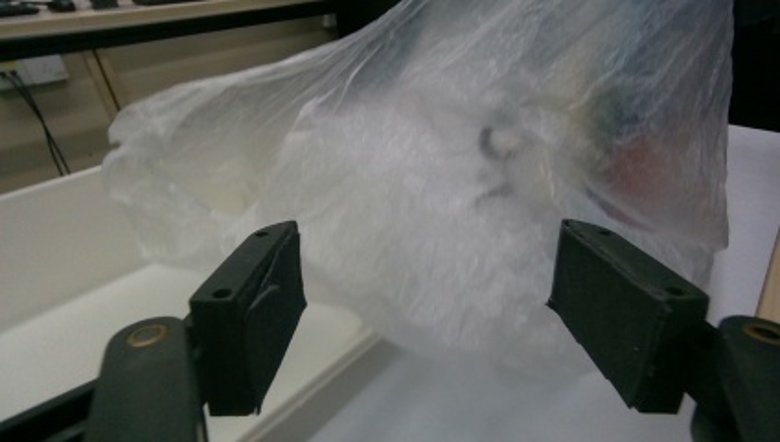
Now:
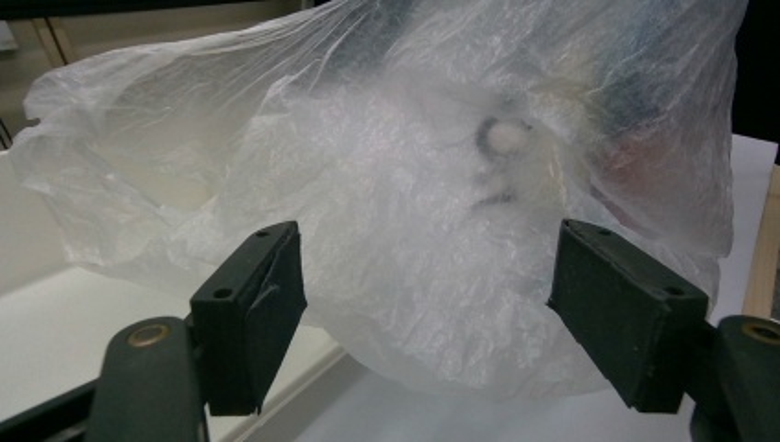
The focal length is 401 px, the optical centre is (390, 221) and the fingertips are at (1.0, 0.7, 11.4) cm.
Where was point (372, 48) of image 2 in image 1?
[388, 72]
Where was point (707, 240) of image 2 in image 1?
[700, 232]
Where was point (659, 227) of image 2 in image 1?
[650, 221]
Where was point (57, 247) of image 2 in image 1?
[135, 247]
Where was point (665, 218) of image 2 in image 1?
[654, 212]
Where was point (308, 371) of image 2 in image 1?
[341, 357]
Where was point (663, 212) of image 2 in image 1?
[651, 207]
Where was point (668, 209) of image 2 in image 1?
[656, 204]
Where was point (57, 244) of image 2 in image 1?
[134, 244]
